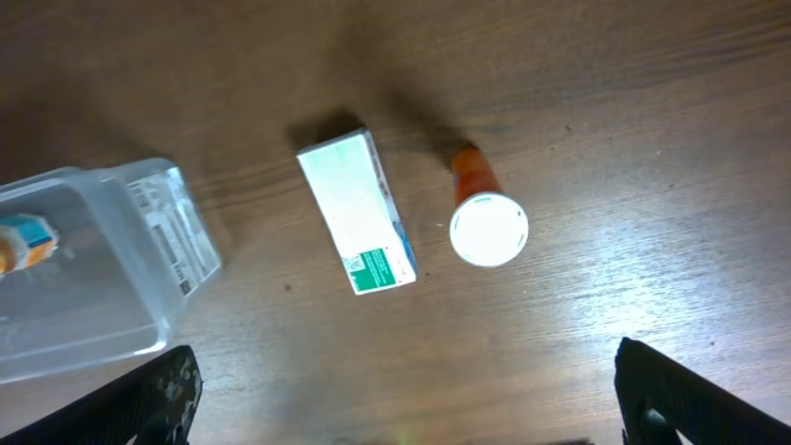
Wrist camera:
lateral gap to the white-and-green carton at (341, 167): 3.7 cm to the left
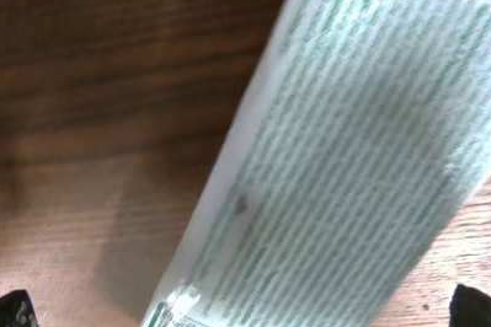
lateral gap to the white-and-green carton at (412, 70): 3.2 cm to the right
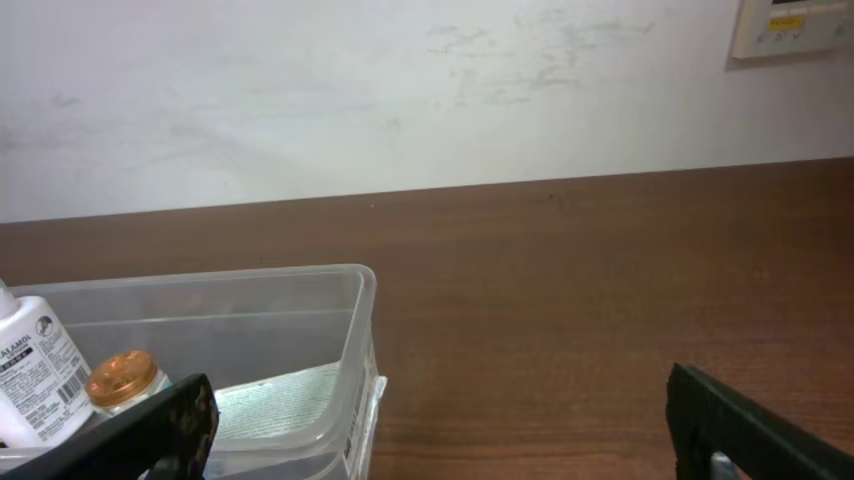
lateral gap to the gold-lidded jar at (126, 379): 19.2 cm to the left
